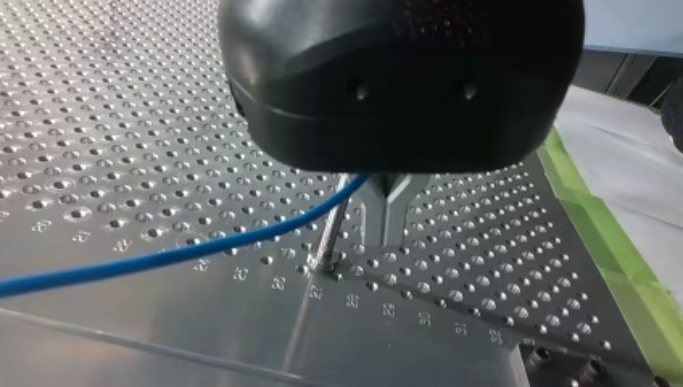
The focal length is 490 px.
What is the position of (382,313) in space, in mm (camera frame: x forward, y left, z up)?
(256, -19, -55)

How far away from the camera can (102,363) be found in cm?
19.3

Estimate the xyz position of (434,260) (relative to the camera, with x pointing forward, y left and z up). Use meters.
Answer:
(0.310, -0.055, -0.033)

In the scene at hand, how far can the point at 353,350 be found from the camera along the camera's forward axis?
23.2 cm

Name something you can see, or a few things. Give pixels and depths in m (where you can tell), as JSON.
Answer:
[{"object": "cable", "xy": [184, 255]}, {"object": "post", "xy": [327, 234], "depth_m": 0.262}]

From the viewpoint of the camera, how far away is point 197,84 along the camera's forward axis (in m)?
0.425

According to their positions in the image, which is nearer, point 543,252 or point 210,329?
point 210,329

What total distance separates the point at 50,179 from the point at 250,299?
13.6cm

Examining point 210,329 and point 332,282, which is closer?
point 210,329

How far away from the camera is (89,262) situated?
0.764ft

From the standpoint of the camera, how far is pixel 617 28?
0.842 metres

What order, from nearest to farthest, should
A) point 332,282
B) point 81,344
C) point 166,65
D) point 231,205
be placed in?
point 81,344, point 332,282, point 231,205, point 166,65

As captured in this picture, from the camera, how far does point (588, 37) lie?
2.628ft

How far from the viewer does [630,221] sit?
42.8cm

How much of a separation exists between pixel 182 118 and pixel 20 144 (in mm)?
109

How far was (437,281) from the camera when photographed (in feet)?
0.961

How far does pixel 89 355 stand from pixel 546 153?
0.455 meters

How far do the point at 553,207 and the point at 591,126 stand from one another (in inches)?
12.03
